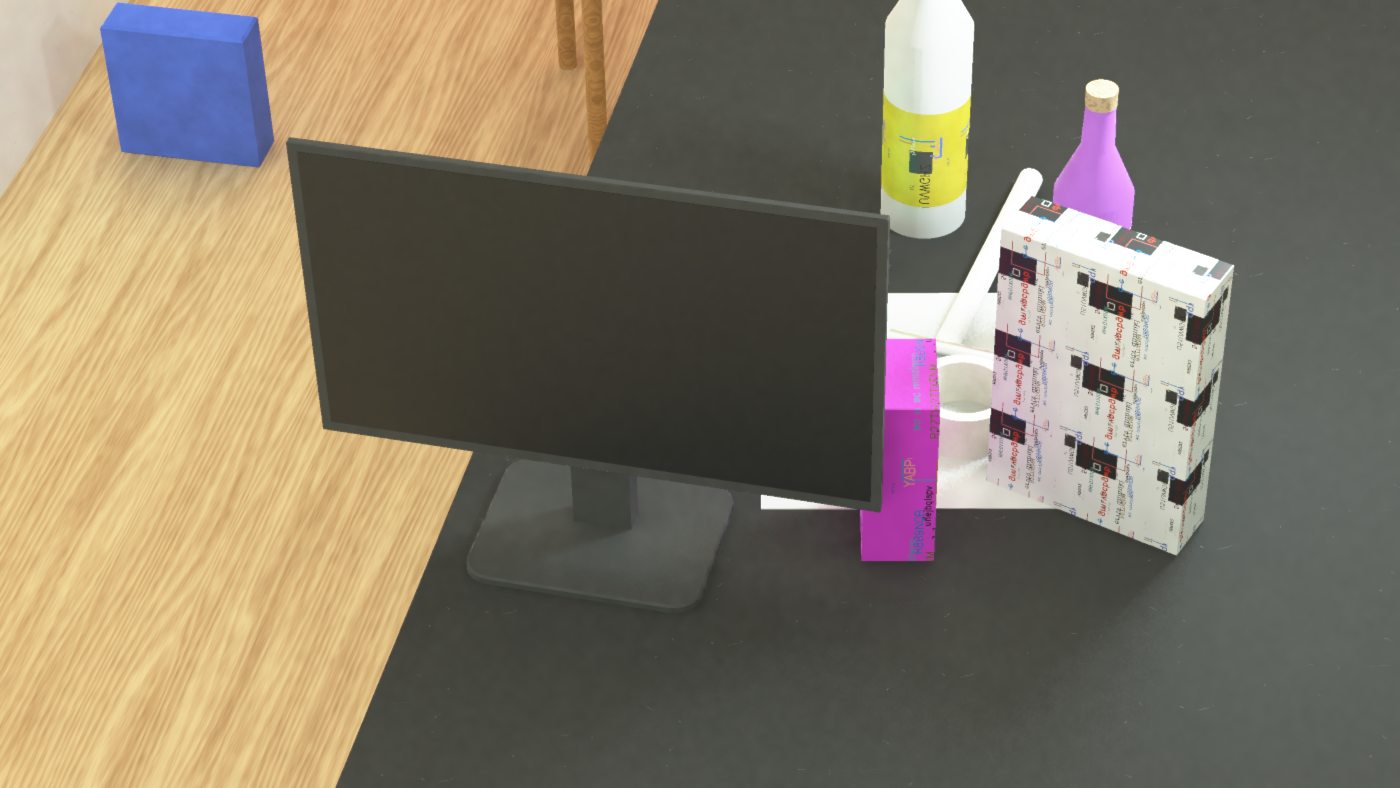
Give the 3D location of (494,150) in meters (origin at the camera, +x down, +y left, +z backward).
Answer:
(-0.358, 0.302, -4.446)

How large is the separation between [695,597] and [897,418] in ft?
0.812

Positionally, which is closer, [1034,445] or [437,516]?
[1034,445]

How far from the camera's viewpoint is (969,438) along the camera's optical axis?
9.298 feet

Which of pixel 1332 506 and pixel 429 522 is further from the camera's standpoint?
pixel 429 522

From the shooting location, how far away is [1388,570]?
2726 millimetres

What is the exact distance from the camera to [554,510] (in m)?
2.794

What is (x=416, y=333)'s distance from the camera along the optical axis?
266.8 centimetres

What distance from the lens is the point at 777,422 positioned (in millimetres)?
2632

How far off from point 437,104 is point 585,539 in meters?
1.889

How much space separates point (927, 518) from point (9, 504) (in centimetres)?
158.7

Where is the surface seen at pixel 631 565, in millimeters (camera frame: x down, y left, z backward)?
(155, 62, -2735)

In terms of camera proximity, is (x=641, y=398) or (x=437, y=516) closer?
(x=641, y=398)

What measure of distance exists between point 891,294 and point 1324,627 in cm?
60.3

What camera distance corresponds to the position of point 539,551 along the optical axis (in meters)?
2.751

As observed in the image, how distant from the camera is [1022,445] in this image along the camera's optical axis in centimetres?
277.3

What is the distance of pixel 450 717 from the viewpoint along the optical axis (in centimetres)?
260.7

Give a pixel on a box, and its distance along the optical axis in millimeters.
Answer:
(907, 457), 2665 millimeters
